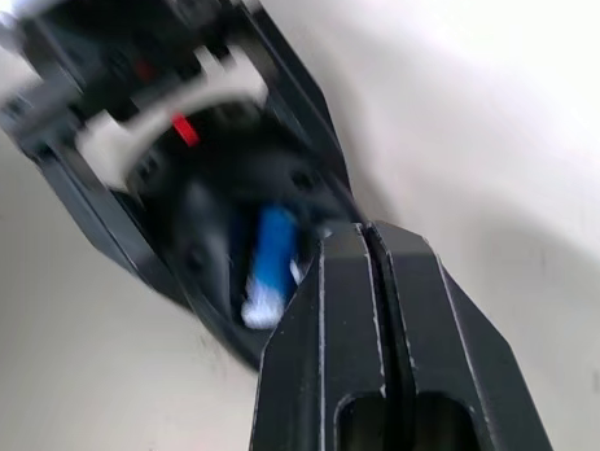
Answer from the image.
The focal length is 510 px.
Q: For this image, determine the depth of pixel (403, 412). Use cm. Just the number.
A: 6.1
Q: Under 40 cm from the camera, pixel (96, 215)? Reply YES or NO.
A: YES
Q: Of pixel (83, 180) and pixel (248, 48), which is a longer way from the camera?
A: pixel (248, 48)
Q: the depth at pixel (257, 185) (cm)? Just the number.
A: 15.8
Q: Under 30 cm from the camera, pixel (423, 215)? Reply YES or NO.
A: YES
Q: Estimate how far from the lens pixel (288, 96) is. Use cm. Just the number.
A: 17.1
